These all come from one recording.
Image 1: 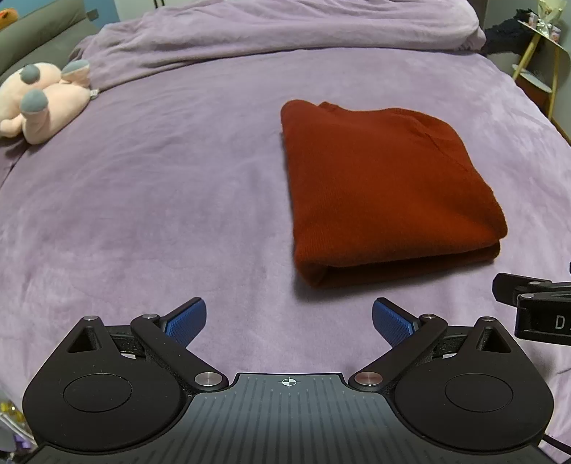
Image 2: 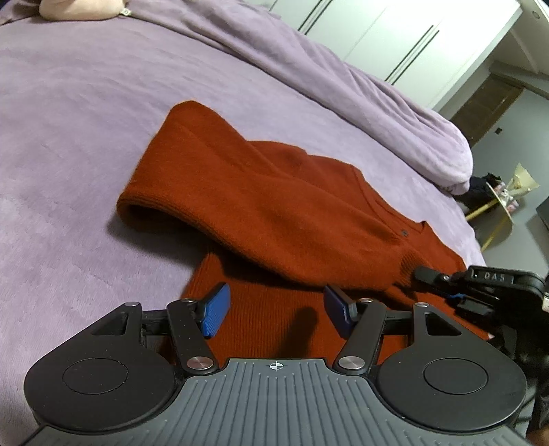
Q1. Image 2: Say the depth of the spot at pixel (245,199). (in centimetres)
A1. About 18 centimetres.

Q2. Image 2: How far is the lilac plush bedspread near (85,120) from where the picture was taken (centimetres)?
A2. About 19 centimetres.

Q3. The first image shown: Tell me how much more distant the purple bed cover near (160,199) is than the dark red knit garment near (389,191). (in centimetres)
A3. About 11 centimetres.

